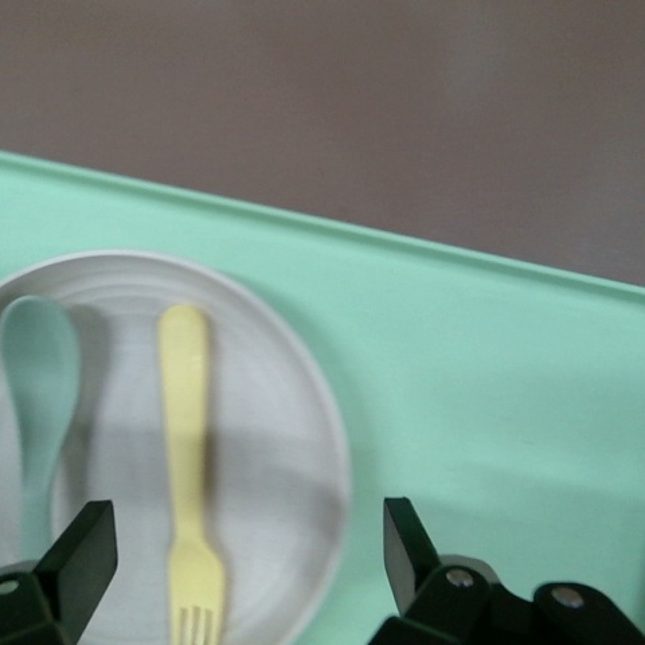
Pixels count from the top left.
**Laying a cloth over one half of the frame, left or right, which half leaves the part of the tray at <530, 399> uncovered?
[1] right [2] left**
2

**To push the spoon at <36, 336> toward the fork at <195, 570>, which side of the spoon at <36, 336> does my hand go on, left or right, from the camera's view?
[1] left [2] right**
1

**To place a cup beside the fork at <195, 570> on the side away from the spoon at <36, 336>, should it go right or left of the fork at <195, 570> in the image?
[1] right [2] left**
1

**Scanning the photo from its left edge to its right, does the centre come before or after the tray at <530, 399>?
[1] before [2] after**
1

